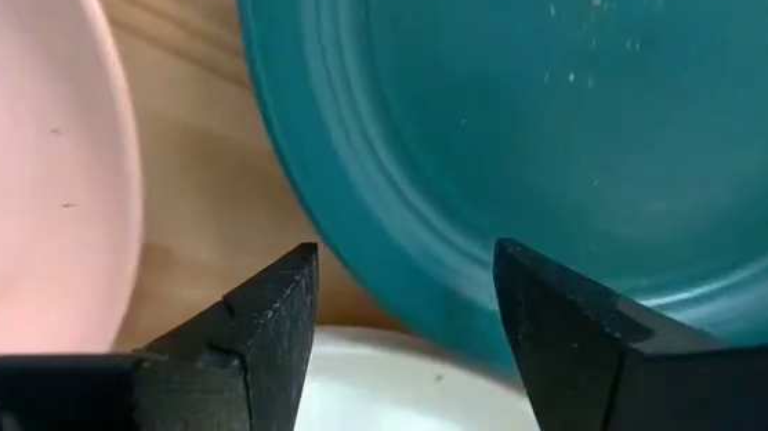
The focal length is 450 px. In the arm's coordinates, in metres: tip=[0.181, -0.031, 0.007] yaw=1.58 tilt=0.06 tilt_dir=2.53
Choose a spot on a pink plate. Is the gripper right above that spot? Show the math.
Pink plate: at (29, 183)
Spot straight below the gripper: (402, 242)
Error right in the image ≈ -0.093 m
Error up in the image ≈ 0.018 m
Image right, in the arm's axes = (cos(yaw), sin(yaw)) = (cos(1.58), sin(1.58)) = (-0.009, 1.000)
Image up, in the arm's axes = (-sin(yaw), cos(yaw)) = (-1.000, -0.009)
Move = error right * image right + error up * image up = -0.093 * (-0.009, 1.000) + 0.018 * (-1.000, -0.009) = (-0.017, -0.093) m
Goal = tip + move = (0.181, -0.031) + (-0.017, -0.093) = (0.164, -0.124) m
Length of the move = sqrt((-0.017)^2 + (-0.093)^2) = 0.095 m
Lined up (within 0.02 m)? 0.095 >= 0.02, so no
